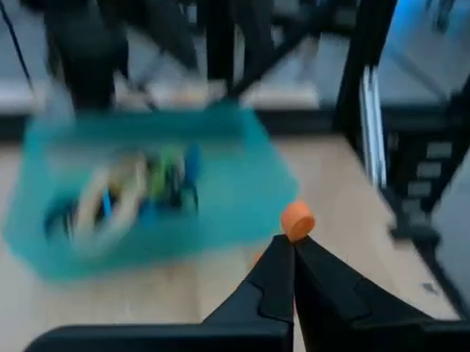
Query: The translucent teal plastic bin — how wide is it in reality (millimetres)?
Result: Side to side, the width of the translucent teal plastic bin is about 252 mm.
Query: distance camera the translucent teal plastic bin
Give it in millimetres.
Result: The translucent teal plastic bin lies at roughly 434 mm from the camera.
